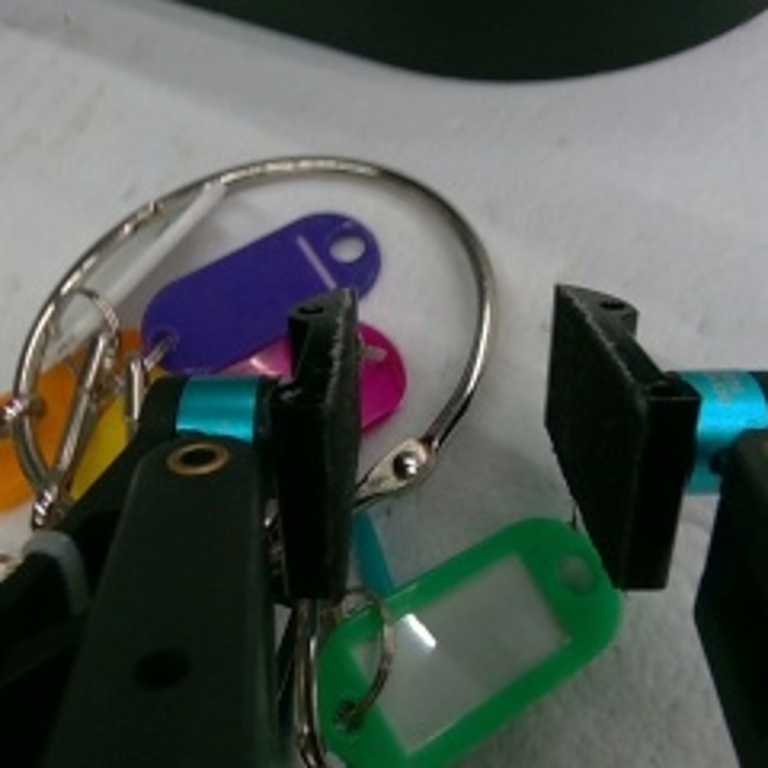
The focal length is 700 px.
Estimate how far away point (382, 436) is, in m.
0.121
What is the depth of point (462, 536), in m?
0.112
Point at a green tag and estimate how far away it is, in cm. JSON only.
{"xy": [510, 616], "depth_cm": 10.1}
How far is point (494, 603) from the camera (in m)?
0.101
